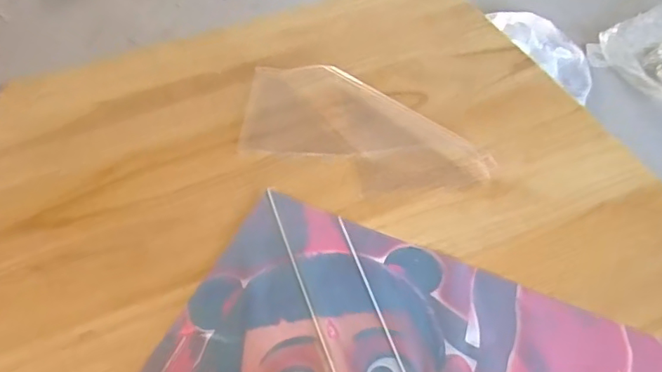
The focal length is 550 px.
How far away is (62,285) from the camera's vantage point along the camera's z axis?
0.508m

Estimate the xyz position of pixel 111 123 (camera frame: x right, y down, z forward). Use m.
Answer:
(-0.248, -0.070, 0.625)

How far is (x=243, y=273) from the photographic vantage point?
0.502 meters

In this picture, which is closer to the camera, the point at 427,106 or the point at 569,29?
the point at 427,106

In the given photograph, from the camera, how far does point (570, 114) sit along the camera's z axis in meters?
0.618

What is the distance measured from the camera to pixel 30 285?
51.1 centimetres

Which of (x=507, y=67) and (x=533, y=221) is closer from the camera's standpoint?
(x=533, y=221)

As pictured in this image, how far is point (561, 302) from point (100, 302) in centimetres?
40.9

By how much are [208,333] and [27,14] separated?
1.545 metres

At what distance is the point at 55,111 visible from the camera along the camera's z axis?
24.88 inches

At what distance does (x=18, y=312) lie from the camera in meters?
0.493

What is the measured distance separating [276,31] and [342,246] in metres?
0.347

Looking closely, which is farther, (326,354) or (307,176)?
(307,176)

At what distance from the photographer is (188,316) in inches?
18.86

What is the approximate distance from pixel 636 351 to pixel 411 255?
0.198m

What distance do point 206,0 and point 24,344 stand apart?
132.3cm

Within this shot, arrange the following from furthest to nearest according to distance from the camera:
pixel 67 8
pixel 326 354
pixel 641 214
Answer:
pixel 67 8, pixel 641 214, pixel 326 354

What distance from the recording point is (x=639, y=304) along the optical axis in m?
0.474

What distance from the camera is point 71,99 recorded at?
64.0 centimetres

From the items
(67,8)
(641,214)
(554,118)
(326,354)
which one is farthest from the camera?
(67,8)

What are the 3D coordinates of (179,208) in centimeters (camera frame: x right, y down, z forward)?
(-15.3, 2.2, 55.6)

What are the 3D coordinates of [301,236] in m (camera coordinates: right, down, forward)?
(-0.028, 0.048, 0.527)

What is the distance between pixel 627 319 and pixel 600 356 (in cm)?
4.4
